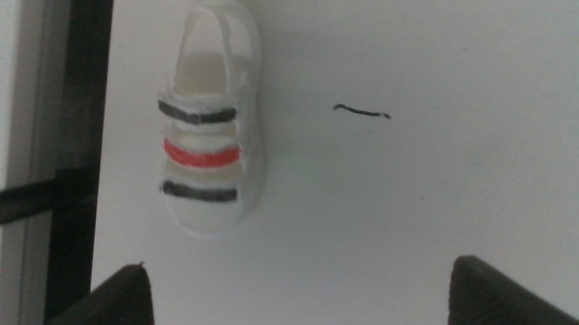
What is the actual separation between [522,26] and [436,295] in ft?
0.510

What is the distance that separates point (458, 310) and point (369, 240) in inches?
6.56

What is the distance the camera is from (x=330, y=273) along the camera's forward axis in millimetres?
281

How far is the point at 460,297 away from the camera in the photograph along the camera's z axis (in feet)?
0.361

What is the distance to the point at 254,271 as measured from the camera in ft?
0.935

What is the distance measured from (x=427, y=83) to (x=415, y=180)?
0.177 ft

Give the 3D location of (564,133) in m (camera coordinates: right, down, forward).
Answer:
(0.149, -0.015, 0.266)

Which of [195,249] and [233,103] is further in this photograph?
[195,249]

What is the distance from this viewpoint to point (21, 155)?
29.9cm

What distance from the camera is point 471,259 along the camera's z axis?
0.115m

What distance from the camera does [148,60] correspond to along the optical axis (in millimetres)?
282

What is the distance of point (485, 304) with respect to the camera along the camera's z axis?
98mm

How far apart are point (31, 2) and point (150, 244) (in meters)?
0.157

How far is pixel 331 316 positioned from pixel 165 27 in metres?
0.192

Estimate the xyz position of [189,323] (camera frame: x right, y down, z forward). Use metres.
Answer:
(-0.060, 0.097, 0.291)

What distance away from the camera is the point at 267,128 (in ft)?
0.913

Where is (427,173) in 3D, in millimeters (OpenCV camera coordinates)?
(77, 6, 273)

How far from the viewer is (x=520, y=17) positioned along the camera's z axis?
0.873ft

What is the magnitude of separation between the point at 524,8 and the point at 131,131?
0.751 feet

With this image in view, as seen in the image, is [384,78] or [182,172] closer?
[182,172]

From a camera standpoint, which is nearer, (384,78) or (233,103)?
(233,103)
